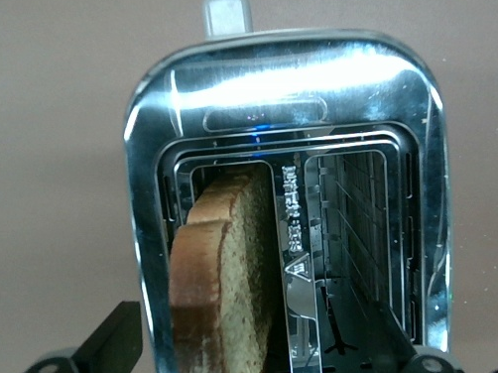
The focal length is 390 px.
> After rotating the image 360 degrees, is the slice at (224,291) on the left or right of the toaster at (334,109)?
left
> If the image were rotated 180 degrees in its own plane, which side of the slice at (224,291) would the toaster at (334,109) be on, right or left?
left
